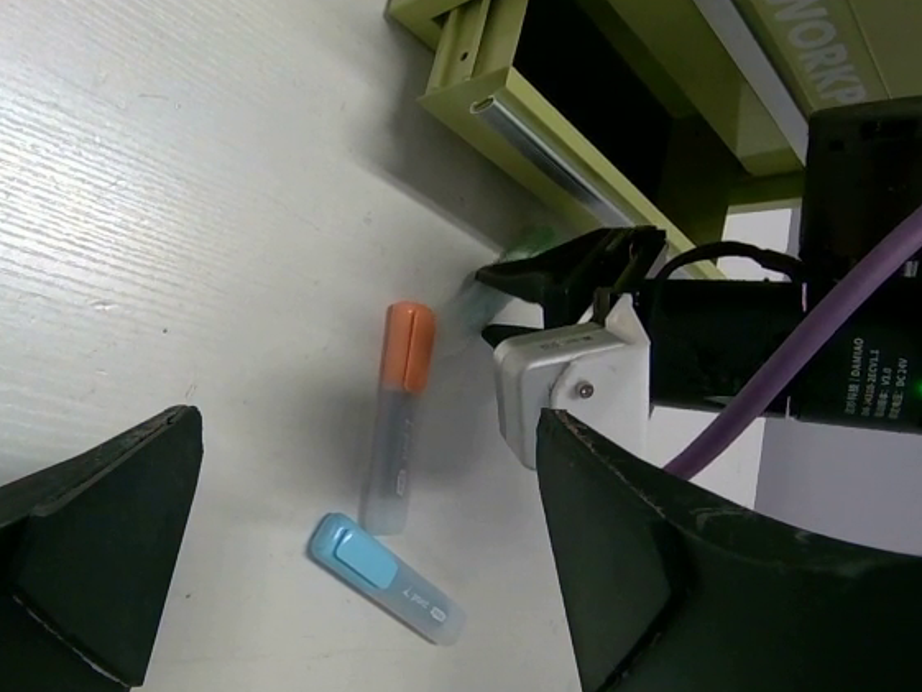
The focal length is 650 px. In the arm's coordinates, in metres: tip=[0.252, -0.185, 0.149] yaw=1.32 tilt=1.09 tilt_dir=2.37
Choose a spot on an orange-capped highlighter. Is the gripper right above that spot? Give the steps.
Orange-capped highlighter: pixel (410, 319)
Where the gripper would land: (132, 391)
Offset right in the image ≈ 0.132 m
Offset up in the image ≈ 0.031 m
Image right, in the arm's axes = (cos(yaw), sin(yaw)) = (cos(1.32), sin(1.32)) = (0.248, 0.969)
Image up, in the arm's axes = (-sin(yaw), cos(yaw)) = (-0.969, 0.248)
Move = offset right × image right + offset up × image up = 0.132 × (0.248, 0.969) + 0.031 × (-0.969, 0.248) = (0.003, 0.136) m
New position = tip + move = (0.252, -0.185) + (0.003, 0.136) = (0.255, -0.049) m
Length of the move = √(0.003² + 0.136²) = 0.136 m
Lined up (within 0.02 m)? 0.136 ≥ 0.02, so no
